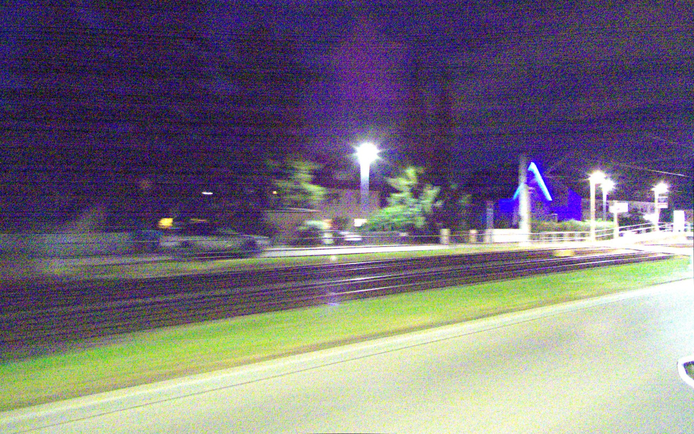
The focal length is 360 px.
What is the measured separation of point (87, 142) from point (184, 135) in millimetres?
4330

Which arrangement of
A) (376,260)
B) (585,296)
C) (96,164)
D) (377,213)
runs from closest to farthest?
(585,296) < (376,260) < (96,164) < (377,213)

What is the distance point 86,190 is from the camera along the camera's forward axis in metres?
16.9

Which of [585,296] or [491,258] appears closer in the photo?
[585,296]

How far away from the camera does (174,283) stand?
31.0 ft

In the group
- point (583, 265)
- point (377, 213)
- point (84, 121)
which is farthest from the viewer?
point (377, 213)

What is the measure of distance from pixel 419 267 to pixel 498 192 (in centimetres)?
5158

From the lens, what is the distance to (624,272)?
925 centimetres

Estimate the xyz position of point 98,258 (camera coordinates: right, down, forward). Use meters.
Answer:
(-9.90, 1.45, 14.00)

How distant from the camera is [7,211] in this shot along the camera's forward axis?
15783 mm

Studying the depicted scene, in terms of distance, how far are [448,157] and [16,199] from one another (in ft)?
87.3

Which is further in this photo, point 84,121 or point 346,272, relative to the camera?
point 84,121

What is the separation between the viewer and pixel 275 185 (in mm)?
23942

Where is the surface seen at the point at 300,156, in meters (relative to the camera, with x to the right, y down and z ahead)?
(-2.93, -3.60, 21.19)

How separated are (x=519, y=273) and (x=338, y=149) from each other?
3825cm

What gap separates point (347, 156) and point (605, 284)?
128 feet

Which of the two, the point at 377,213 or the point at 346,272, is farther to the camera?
the point at 377,213

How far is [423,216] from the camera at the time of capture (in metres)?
27.0

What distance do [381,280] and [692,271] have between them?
8.16 metres

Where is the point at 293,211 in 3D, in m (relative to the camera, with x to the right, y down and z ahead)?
(-3.56, -0.50, 22.44)

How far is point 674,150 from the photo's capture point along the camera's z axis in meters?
16.5

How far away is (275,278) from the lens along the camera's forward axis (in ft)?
35.2

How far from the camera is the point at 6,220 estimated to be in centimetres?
1592
